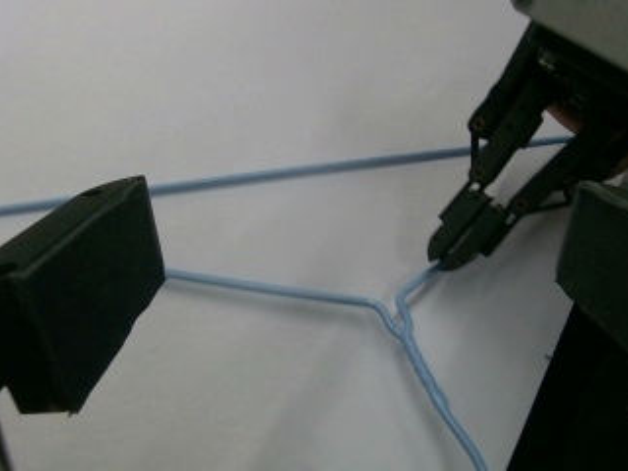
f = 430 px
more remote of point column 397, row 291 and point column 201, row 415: point column 397, row 291
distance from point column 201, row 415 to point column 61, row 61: 26.8 cm
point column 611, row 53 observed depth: 14.4 cm
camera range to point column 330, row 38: 36.2 cm
